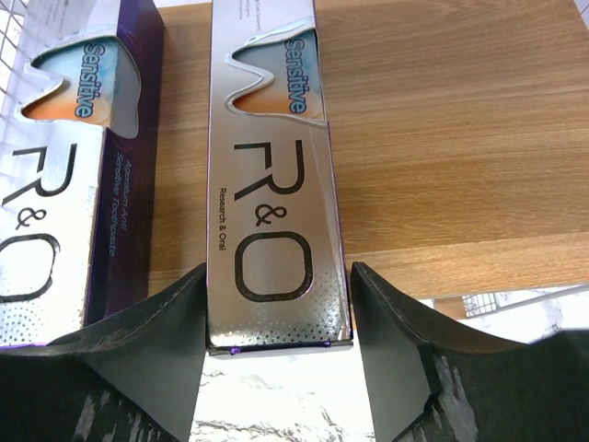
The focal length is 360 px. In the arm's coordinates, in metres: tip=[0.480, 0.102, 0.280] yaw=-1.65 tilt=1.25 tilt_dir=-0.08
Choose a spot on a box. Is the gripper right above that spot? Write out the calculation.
Box: at (277, 285)
Going straight down, the gripper lands at: (282, 270)
Offset right in the picture ≈ 0.000 m
Offset up in the picture ≈ -0.013 m
Picture right, in the arm's axes = (cos(yaw), sin(yaw)) = (cos(-1.65), sin(-1.65)) = (-0.079, -0.997)
Picture up, in the arm's axes = (-sin(yaw), cos(yaw)) = (0.997, -0.079)
Move = offset right · picture right + offset up · picture up = 0.000 · (-0.079, -0.997) + (-0.013) · (0.997, -0.079) = (-0.013, 0.001) m
Target = tip + move = (0.480, 0.102) + (-0.013, 0.001) = (0.467, 0.103) m
Length of the move = √((-0.013)² + 0.001²) = 0.013 m
Lined up (within 0.02 m)? 0.013 < 0.02, so yes
